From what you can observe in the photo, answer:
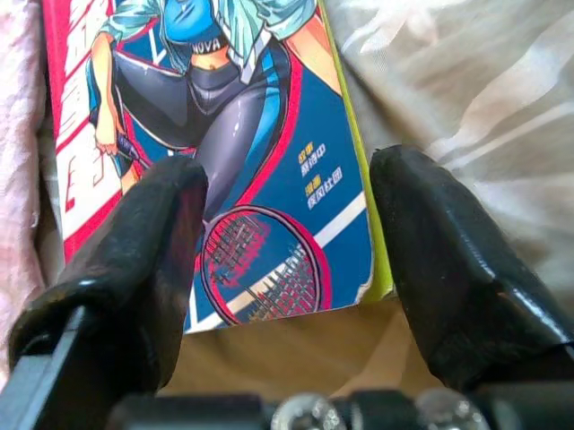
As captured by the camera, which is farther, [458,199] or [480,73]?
[480,73]

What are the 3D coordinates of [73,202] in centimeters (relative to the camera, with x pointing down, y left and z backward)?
(-0.5, 10.1, -17.2)

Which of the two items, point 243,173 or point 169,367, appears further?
point 243,173

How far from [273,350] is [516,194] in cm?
9.2

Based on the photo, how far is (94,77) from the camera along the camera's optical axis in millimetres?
184

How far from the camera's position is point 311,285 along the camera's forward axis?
112mm

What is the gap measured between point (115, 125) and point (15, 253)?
3.04 inches

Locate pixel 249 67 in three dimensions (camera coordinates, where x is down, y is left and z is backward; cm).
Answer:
(-5.5, 1.3, -13.5)

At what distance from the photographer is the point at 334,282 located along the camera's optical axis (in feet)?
0.353

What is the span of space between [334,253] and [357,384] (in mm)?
46

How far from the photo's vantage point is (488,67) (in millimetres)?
98

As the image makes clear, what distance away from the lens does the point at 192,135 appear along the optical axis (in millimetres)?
146

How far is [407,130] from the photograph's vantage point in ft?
0.356

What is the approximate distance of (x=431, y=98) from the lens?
10.5cm

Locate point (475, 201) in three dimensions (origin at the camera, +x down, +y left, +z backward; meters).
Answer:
(-0.002, -0.038, -0.070)

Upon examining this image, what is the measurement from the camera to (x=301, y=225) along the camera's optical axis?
4.58 inches

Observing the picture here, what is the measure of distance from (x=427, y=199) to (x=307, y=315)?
0.231ft

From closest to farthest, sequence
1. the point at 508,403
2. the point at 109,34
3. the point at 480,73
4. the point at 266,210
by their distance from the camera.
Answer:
1. the point at 508,403
2. the point at 480,73
3. the point at 266,210
4. the point at 109,34

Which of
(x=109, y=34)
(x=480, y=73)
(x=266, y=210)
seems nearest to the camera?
(x=480, y=73)

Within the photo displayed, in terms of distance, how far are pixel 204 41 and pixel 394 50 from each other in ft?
0.263

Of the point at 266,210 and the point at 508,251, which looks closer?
the point at 508,251

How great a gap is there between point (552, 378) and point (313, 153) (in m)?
0.084

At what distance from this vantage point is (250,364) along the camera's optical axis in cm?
13.3
